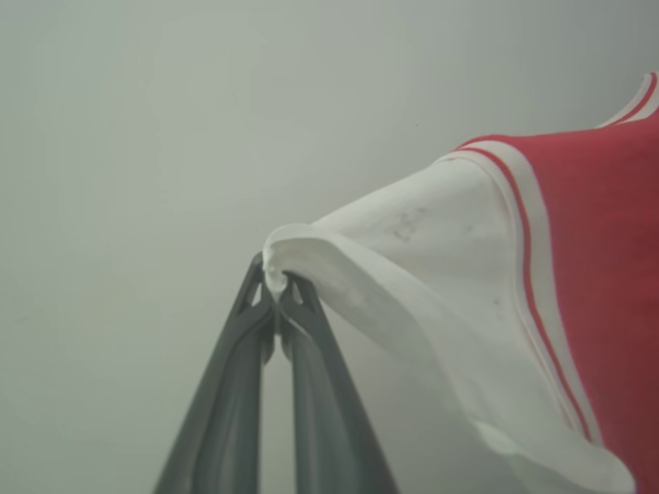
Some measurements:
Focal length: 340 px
From the viewpoint of this photo, the point at <160, 190> is 42.5 cm away.
From where the picture was taken, the point at <183, 36> is about 40.2 cm away.
Along the camera's viewing axis, the point at <243, 90> is 42.9 cm out.
The z-distance from the camera to the point at <421, 95> is 48.3 cm.
The point at <166, 335> is at a depth of 45.4 cm.
The point at <362, 60> is at a depth of 45.8 cm.
The camera is separated from the point at <196, 120> by 42.4 cm.
